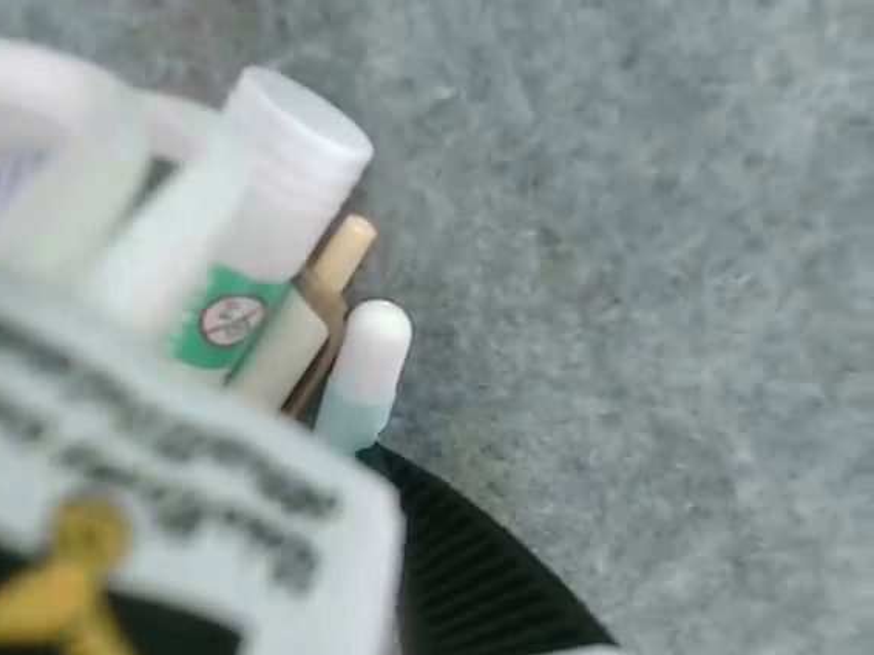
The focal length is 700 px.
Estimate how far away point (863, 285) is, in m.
0.10
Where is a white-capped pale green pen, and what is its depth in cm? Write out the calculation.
Location: (372, 349)
Opposite edges: (334, 366), (396, 386)
Span in pixels = sqrt((396 - 334)^2 + (386 - 366)^2) = 65 px
Real span ≈ 1.0 cm
Depth = focal length * real span / span in pixels = 700 * 1.0 / 65 = 10.8 cm
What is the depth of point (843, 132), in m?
0.09
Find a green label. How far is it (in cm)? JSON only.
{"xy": [229, 315], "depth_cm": 9.8}
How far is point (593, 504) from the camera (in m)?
0.13
